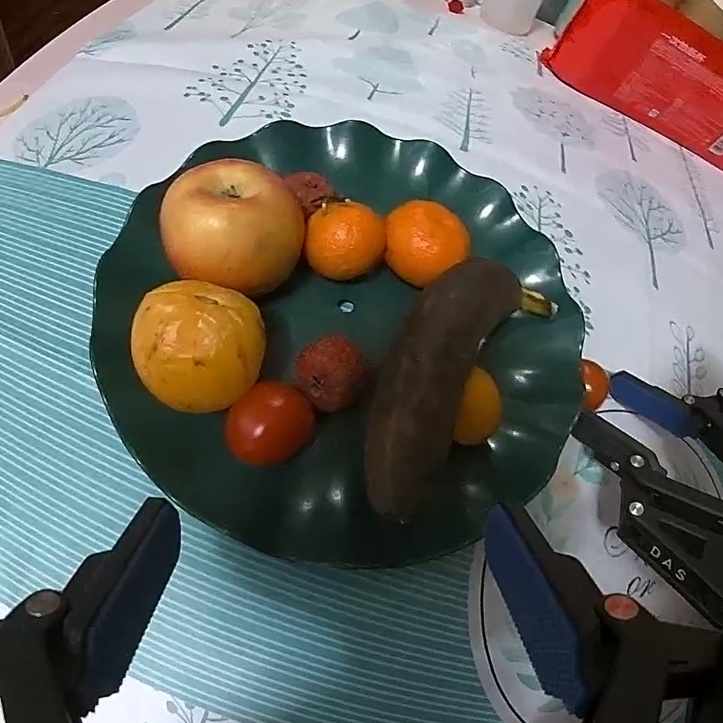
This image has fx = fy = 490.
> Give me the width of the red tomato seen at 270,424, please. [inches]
Somewhere near 1.4 in.
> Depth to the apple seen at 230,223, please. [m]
Depth: 0.184 m.
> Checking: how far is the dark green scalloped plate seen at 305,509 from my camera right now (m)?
Maybe 0.191 m.
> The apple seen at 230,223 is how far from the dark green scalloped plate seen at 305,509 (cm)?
11.8 cm
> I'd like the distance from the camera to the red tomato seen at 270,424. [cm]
I'd estimate 18.7 cm.
